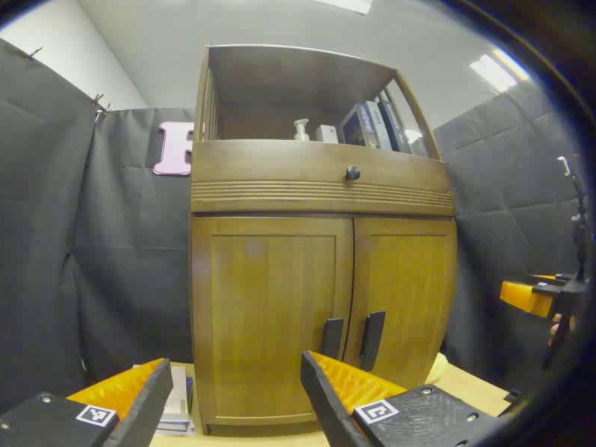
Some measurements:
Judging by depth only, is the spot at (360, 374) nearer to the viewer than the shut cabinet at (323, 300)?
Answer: Yes.
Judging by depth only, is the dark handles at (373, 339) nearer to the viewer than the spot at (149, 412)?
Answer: No.
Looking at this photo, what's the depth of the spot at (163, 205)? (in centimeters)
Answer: 88.0 cm.
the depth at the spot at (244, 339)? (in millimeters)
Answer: 309 mm.
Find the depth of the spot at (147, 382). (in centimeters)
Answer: 7.8 cm.
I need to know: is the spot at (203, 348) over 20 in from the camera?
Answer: No.
